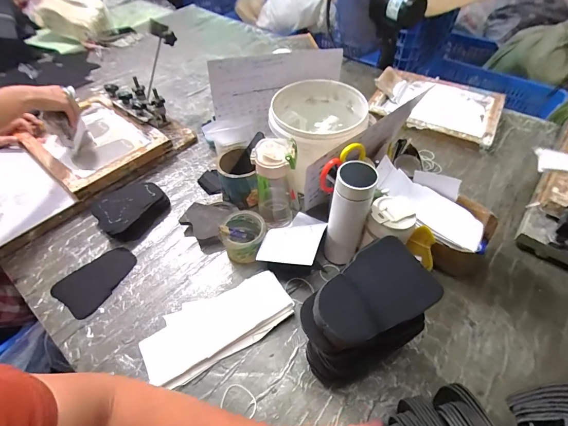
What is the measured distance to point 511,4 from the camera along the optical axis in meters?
1.685

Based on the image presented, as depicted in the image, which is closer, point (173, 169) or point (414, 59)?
point (173, 169)

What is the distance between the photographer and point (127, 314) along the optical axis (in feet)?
1.886

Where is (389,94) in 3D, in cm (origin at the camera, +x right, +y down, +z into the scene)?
(32.8, -36.9, 96.7)

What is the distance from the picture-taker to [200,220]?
2.245 feet

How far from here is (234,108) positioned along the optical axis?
2.445 ft

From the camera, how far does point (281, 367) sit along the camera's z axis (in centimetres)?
52.1

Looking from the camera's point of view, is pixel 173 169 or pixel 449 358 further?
pixel 173 169

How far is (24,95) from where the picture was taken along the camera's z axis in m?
0.606

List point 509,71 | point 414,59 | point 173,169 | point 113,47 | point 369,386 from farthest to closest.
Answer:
1. point 509,71
2. point 414,59
3. point 113,47
4. point 173,169
5. point 369,386

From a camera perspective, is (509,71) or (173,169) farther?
(509,71)

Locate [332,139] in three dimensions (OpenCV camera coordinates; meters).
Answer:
(0.096, -0.148, 0.623)

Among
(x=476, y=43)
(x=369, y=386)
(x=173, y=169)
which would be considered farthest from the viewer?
(x=476, y=43)

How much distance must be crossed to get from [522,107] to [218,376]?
173.2cm

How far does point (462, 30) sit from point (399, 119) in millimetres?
1627

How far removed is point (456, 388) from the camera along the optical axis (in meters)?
0.447

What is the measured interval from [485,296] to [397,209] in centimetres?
24.9

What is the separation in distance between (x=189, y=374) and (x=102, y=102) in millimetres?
799

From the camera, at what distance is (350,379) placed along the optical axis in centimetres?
50.2

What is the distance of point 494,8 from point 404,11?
129.4cm

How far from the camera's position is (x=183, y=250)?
2.197ft

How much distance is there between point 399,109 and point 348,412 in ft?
1.775

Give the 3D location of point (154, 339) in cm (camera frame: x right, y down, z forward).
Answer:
(-22.4, 21.8, 53.5)
